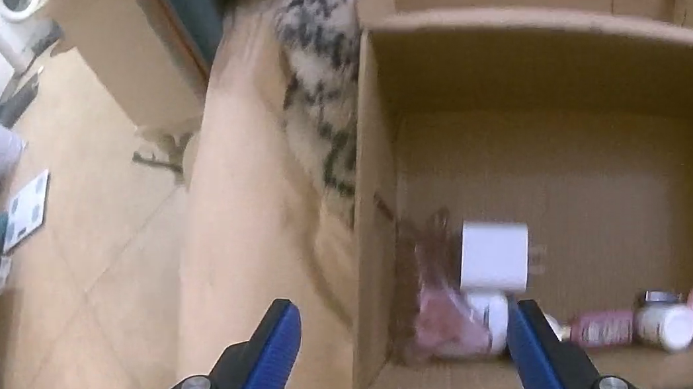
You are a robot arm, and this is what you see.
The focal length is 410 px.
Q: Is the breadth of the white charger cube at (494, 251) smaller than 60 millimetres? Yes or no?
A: Yes.
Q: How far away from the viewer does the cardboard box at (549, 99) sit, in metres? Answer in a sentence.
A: Along the camera's viewing axis, the cardboard box at (549, 99) is 0.269 metres out.
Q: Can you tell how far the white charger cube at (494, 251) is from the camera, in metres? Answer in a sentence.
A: The distance from the camera to the white charger cube at (494, 251) is 0.245 metres.
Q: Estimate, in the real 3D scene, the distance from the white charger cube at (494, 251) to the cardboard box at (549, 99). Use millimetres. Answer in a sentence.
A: The straight-line distance between the white charger cube at (494, 251) and the cardboard box at (549, 99) is 115 millimetres.
